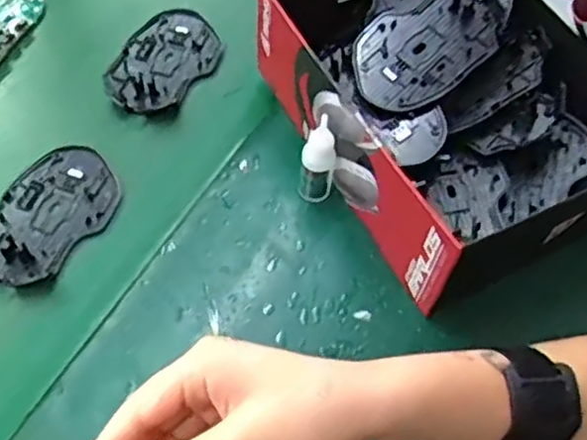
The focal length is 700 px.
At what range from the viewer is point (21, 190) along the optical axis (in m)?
0.49

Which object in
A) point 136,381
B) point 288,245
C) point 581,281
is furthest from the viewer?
point 581,281

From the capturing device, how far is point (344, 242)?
47.6cm

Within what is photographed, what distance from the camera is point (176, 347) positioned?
1.389ft

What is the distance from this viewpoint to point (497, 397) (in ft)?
1.10

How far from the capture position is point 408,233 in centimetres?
41.5

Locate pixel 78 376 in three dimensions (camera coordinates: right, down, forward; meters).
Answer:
(-0.126, 0.091, 0.411)

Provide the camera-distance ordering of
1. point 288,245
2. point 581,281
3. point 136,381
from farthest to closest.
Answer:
point 581,281, point 288,245, point 136,381

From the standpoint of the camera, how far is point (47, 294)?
1.498 feet

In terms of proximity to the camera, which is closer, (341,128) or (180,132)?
(341,128)

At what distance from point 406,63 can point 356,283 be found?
0.16 meters

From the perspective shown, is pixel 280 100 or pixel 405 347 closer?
pixel 405 347

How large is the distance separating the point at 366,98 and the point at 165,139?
0.498 feet

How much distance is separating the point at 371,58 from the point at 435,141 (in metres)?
0.08

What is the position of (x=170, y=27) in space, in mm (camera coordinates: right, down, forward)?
(-101, -158, 578)

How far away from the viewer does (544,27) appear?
0.49 meters

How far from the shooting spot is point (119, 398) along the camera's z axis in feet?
1.34

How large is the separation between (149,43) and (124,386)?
28.9cm

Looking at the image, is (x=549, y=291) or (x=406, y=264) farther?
(x=549, y=291)

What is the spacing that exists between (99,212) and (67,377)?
0.396 ft

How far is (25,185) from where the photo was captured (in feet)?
1.61

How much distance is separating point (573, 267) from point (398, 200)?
0.19 meters

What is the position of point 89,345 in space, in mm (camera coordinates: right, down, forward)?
(-122, 75, 421)
